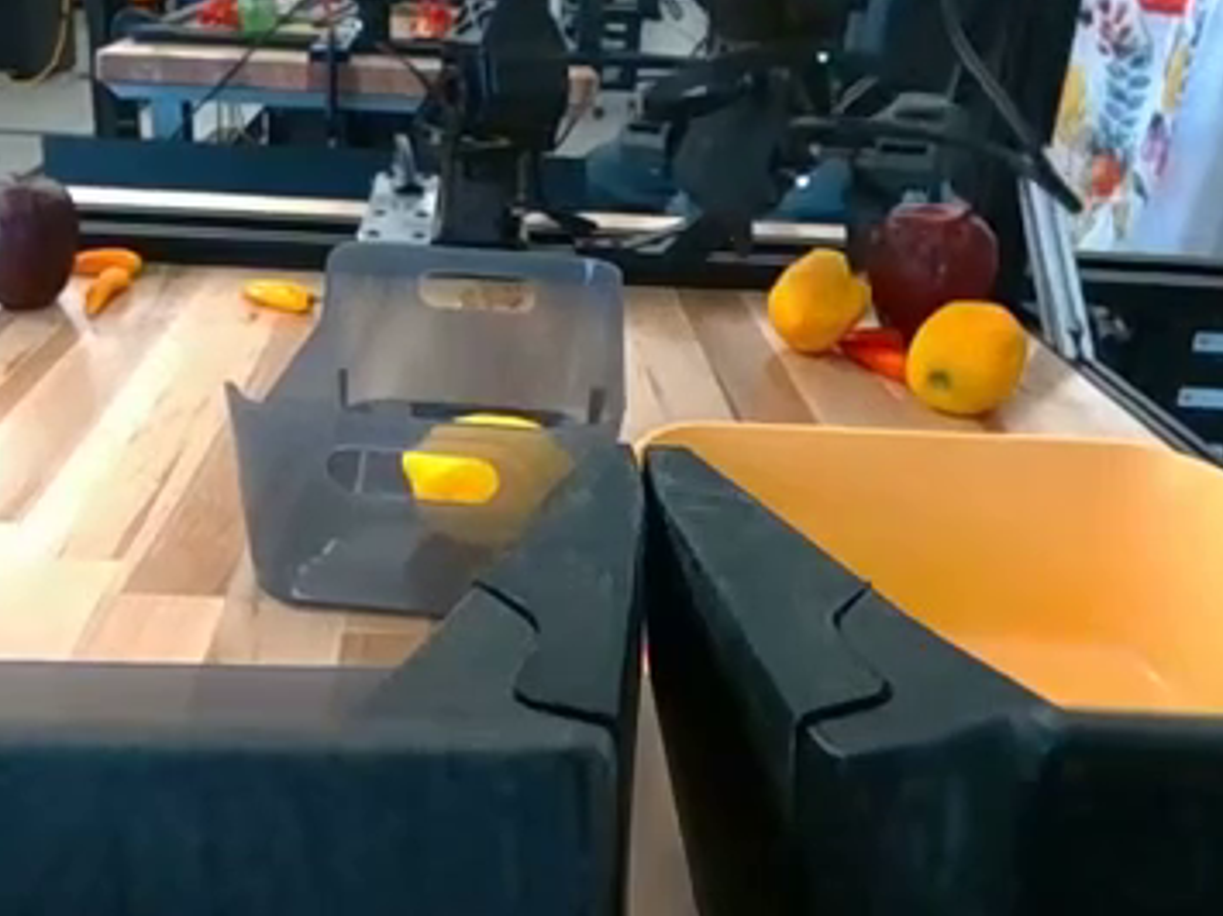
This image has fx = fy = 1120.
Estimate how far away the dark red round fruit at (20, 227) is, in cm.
64.8
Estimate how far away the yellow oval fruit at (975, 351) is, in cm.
60.7
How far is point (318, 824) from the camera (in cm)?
3.5
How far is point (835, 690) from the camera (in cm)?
6.2
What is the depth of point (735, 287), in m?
0.782
